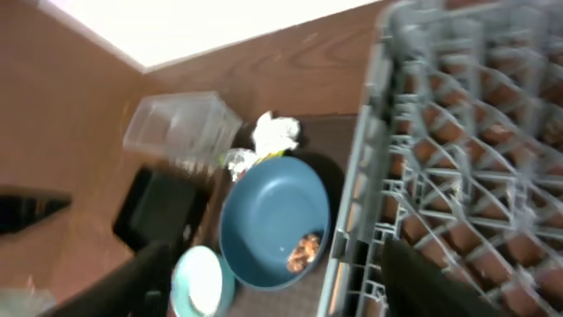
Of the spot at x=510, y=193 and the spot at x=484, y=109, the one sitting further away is the spot at x=484, y=109.
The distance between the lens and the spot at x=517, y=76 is 35.3 cm.
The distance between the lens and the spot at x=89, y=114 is 95.6 cm.
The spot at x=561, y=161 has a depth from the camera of 29.5 cm.
